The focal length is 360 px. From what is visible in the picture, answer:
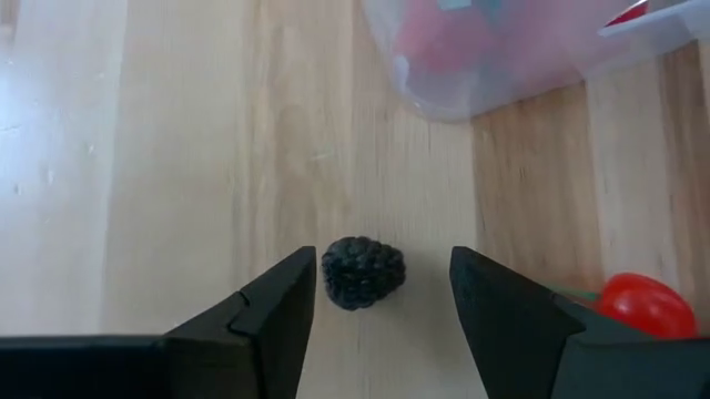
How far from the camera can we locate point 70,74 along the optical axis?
0.445 ft

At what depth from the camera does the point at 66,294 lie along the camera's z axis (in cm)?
12.5

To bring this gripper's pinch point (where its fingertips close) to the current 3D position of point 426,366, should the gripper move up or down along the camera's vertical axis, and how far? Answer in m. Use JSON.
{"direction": "down", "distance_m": 0.035}

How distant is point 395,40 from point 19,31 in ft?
0.476

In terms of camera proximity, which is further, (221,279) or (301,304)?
(221,279)

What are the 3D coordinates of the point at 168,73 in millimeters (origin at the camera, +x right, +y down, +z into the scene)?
(-72, -49, 135)

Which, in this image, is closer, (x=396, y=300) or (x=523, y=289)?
(x=523, y=289)

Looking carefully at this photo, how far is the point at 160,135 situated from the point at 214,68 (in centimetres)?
3.2

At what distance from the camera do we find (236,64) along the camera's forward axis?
135 mm

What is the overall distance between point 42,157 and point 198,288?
7.7 cm

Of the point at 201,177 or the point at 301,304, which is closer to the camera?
the point at 301,304

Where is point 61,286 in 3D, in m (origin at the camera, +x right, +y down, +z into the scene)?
(-0.105, 0.030, 0.126)

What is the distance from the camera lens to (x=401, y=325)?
0.122 meters

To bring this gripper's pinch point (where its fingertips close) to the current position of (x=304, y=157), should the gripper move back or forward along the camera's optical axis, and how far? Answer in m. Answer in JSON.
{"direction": "forward", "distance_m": 0.020}

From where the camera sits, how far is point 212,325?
5.9 centimetres

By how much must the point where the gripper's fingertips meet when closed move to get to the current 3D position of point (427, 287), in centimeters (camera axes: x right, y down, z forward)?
(1.4, 1.0, 1.4)

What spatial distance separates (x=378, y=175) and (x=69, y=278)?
11.6 centimetres

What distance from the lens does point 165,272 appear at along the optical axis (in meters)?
0.126

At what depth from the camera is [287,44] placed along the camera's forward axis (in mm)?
136

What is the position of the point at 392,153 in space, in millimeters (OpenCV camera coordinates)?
(12, -18, 130)

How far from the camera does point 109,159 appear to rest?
5.17 inches

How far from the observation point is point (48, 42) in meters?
0.138

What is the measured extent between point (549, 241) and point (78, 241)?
167 mm

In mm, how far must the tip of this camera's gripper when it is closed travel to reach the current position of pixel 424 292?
22

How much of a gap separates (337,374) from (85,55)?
151mm
